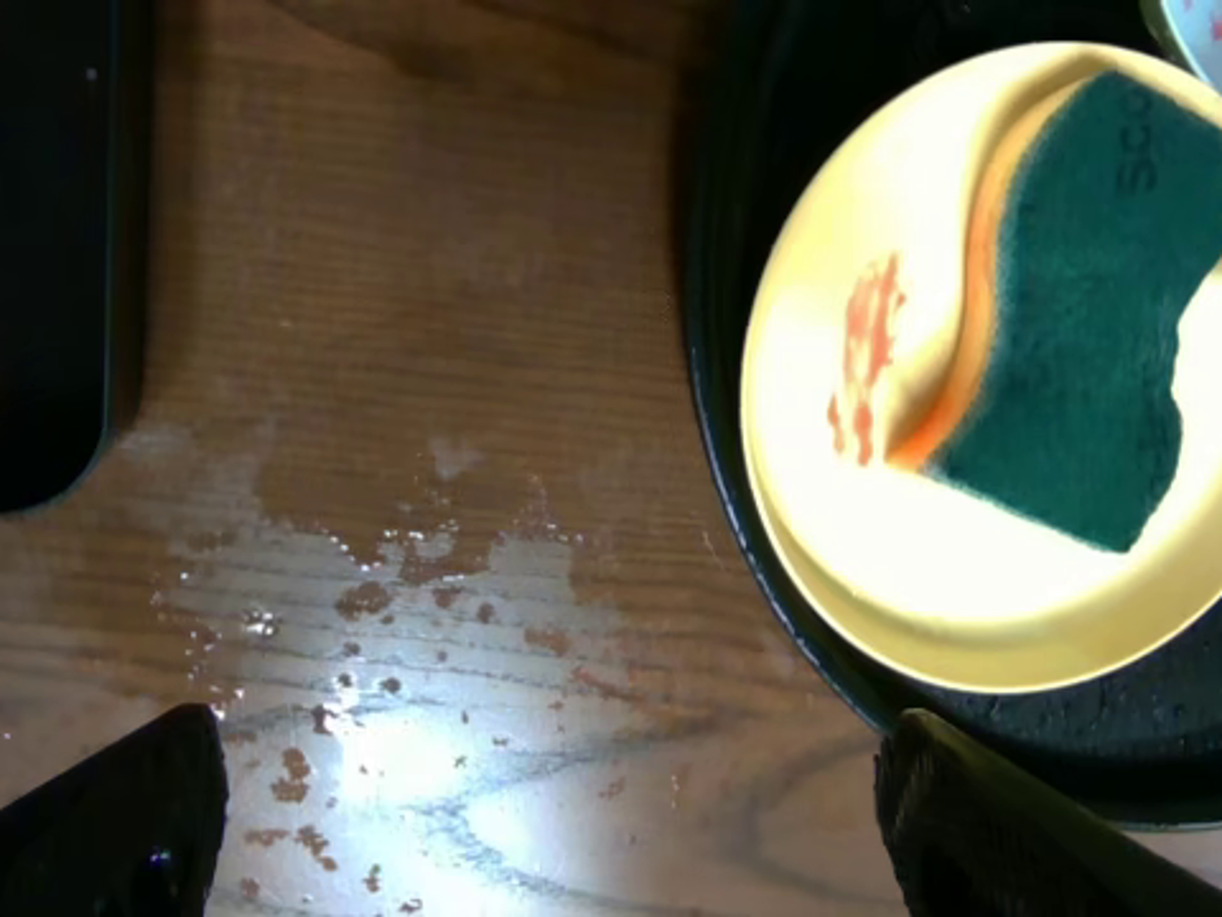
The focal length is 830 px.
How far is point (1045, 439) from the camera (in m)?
0.23
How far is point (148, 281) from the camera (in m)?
0.22
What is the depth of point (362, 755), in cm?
25.1
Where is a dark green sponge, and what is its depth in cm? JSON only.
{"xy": [1144, 189], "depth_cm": 21.5}
